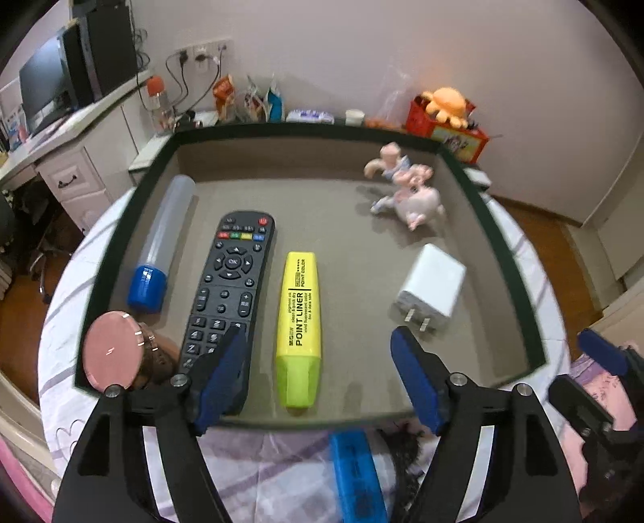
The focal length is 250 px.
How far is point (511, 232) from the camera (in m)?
0.23
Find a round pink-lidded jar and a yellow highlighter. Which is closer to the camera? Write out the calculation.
Round pink-lidded jar: at (124, 353), depth ~ 8.7 cm
Yellow highlighter: at (298, 355), depth ~ 13.2 cm
Compare the depths: 8.7 < 13.2
Closer to the camera: round pink-lidded jar
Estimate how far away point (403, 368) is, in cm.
9.5
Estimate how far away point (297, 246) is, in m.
0.19
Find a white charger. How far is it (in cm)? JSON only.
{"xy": [428, 295], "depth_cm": 15.0}
